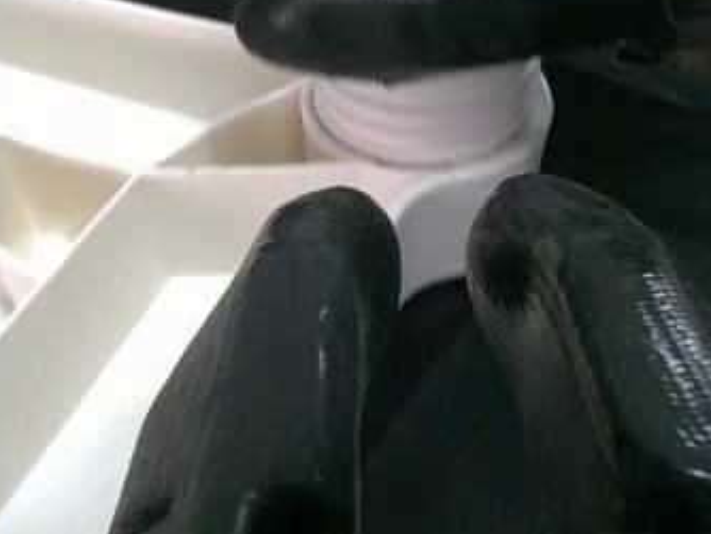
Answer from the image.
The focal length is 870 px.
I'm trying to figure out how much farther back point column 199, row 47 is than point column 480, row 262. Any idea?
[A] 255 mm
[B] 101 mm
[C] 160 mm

[B]

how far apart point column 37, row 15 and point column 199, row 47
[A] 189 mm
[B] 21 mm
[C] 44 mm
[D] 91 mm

[C]

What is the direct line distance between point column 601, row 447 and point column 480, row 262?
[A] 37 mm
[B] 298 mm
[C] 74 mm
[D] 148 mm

[A]

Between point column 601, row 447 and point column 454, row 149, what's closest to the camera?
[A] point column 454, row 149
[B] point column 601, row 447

[B]

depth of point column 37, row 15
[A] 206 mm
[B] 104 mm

[A]

